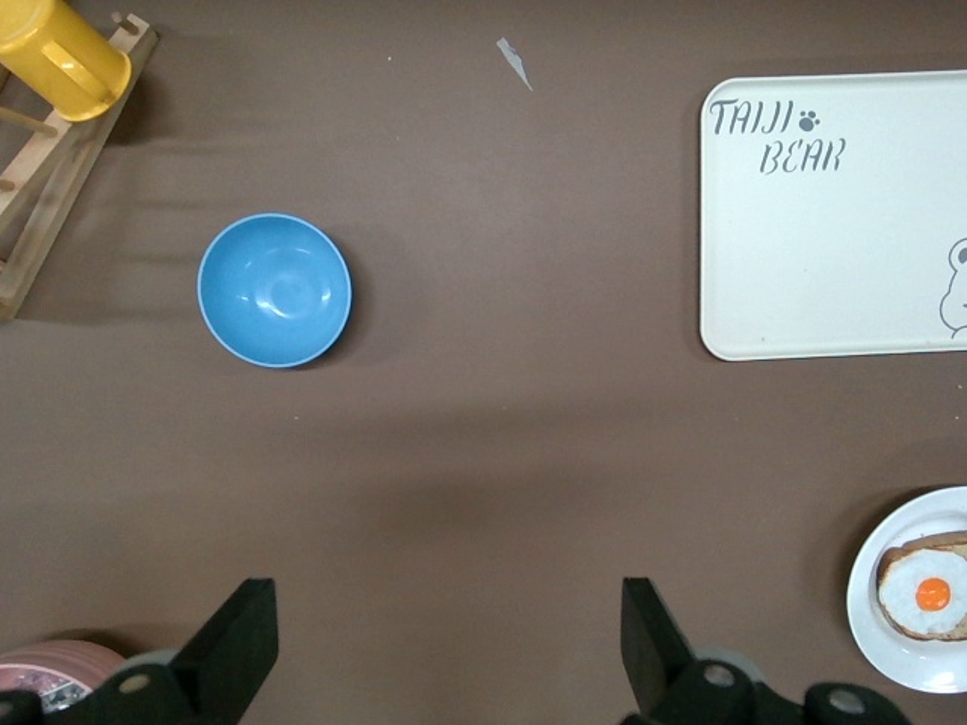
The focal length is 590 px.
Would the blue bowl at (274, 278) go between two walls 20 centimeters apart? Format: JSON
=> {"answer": true}
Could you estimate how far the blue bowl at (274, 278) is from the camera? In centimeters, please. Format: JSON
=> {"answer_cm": 54.7}
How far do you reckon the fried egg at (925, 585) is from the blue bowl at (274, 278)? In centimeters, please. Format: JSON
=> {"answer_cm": 71.5}
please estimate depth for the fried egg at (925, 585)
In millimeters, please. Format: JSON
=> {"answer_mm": 591}
